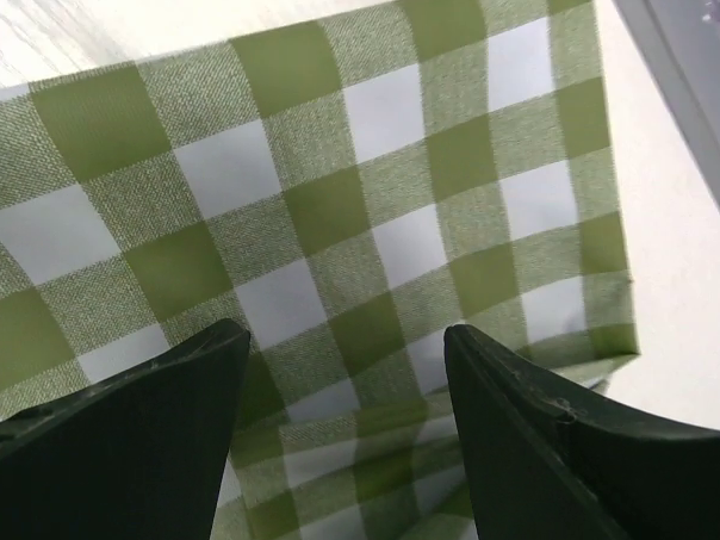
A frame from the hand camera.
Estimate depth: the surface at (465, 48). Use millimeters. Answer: The surface at (465, 48) has a depth from the camera of 147 mm.
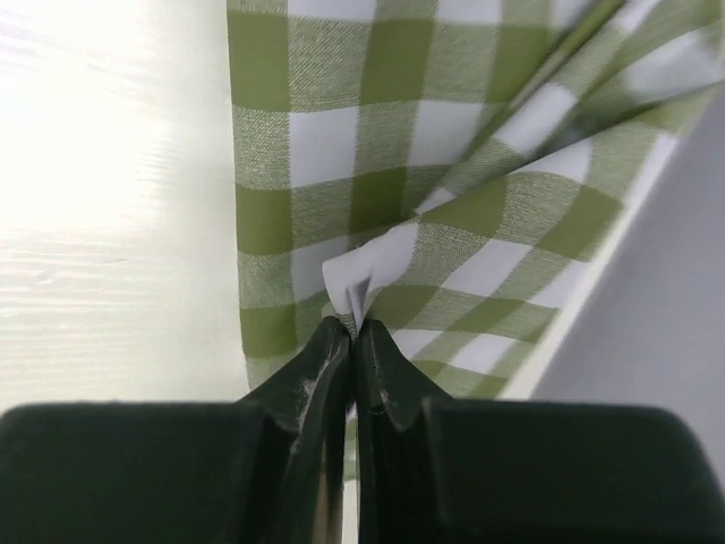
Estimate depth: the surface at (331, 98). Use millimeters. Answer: The surface at (331, 98) has a depth from the camera of 140 mm.
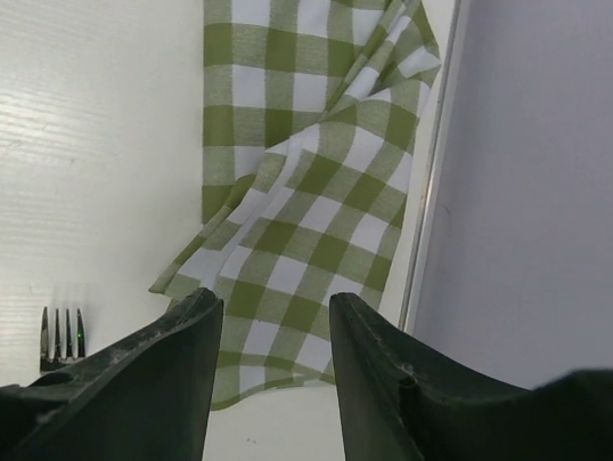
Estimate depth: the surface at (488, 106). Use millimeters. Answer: The surface at (488, 106) has a depth from the camera of 380 mm.
